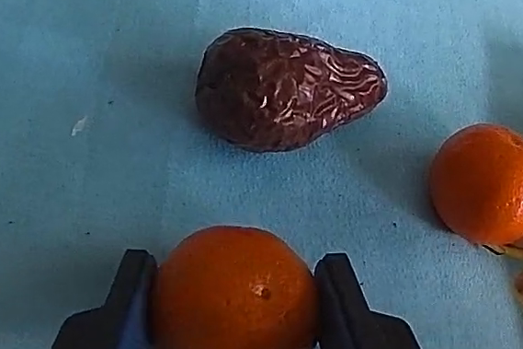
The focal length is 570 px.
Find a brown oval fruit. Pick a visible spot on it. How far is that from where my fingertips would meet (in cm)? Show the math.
Where the fingertips would meet: pixel (228, 265), depth ≈ 13.1 cm
Brown oval fruit: pixel (267, 89), depth ≈ 13.5 cm
Ahead = object depth - fingertip depth = 13.5 - 13.1 = 0.4 cm
Right of the fingertips ≈ 1.0 cm
Down from the fingertips ≈ -4.2 cm
Total distance = √(ahead² + right² + down²) = √(0.4² + 1.0² + (-4.2)²) = 4.3 cm
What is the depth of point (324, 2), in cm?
19.1
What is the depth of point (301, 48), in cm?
14.3
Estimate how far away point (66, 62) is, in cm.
15.3
